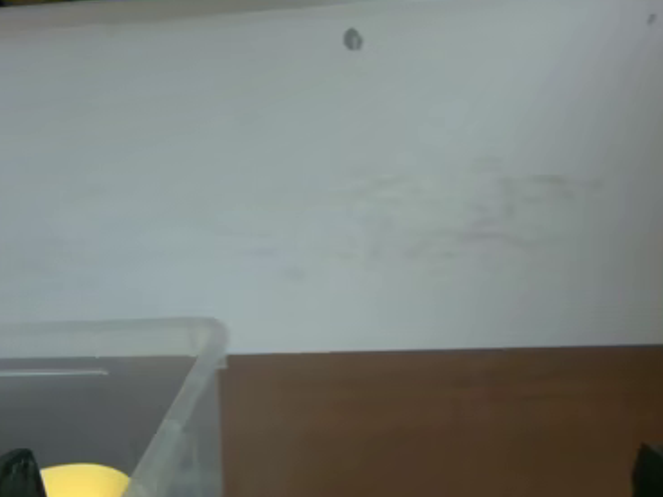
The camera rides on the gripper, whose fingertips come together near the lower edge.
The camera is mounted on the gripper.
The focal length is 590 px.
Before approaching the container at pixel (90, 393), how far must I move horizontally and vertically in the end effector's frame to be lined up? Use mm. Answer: It's 186 mm left and 210 mm down in the gripper's frame.
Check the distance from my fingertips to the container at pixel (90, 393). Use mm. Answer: The gap is 412 mm.
